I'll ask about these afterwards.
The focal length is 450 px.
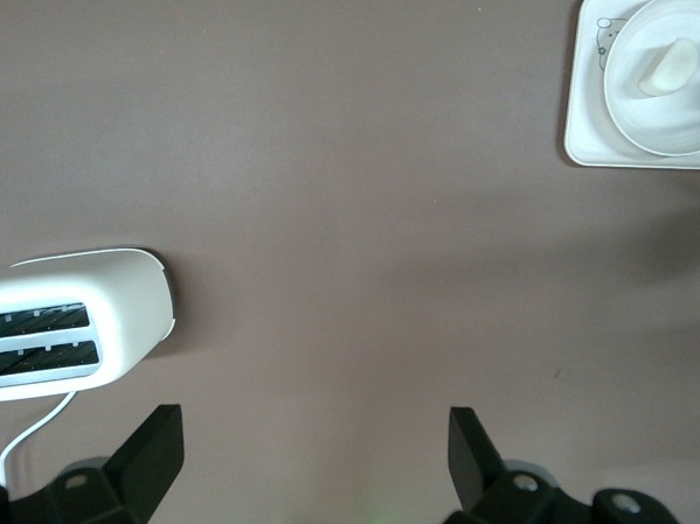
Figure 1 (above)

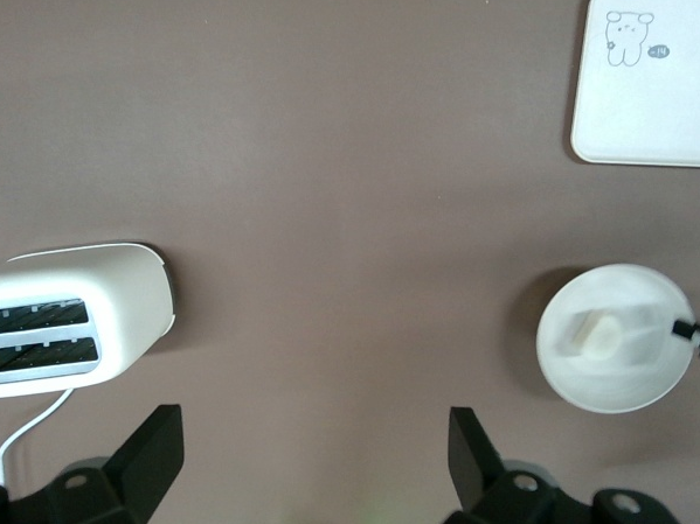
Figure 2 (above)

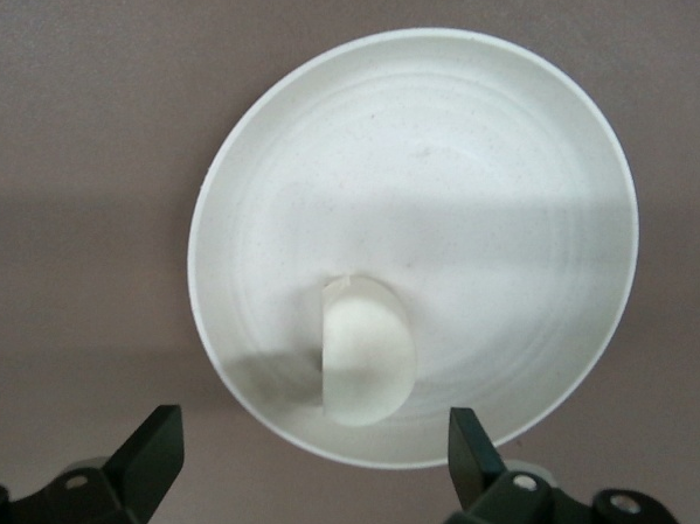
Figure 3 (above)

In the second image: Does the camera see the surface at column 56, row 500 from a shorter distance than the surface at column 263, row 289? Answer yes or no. yes
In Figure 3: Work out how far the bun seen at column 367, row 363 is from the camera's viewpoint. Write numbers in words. nineteen centimetres
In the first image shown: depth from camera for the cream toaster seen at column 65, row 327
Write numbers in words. forty-nine centimetres
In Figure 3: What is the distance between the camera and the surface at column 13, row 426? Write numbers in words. twenty-two centimetres
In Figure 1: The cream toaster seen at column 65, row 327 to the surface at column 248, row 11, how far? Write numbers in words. forty-three centimetres
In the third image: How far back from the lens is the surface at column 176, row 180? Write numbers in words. twenty centimetres
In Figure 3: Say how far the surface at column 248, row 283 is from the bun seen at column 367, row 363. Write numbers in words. seven centimetres
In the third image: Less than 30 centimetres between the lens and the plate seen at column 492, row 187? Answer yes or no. yes
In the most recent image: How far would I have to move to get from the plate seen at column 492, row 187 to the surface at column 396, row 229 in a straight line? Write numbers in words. five centimetres
